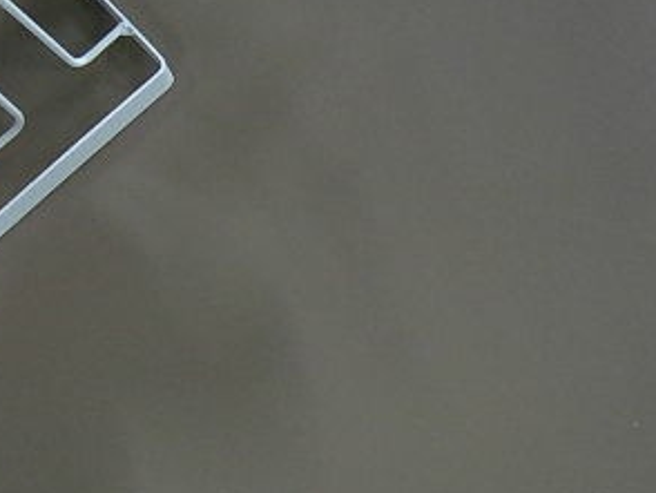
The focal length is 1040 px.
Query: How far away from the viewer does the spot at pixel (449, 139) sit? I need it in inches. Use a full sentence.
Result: The spot at pixel (449, 139) sits 16.3 in from the camera.
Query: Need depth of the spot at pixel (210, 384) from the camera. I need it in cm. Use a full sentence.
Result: From where the picture was taken, the spot at pixel (210, 384) is about 39.7 cm away.
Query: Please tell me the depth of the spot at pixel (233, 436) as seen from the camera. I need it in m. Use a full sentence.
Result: In camera coordinates, the spot at pixel (233, 436) has a depth of 0.391 m.
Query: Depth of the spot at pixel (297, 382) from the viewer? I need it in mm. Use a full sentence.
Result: In this image, the depth of the spot at pixel (297, 382) is roughly 395 mm.
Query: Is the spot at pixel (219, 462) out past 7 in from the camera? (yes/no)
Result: Yes
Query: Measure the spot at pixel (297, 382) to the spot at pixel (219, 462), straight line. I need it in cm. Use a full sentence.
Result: The distance from the spot at pixel (297, 382) to the spot at pixel (219, 462) is 4.2 cm.
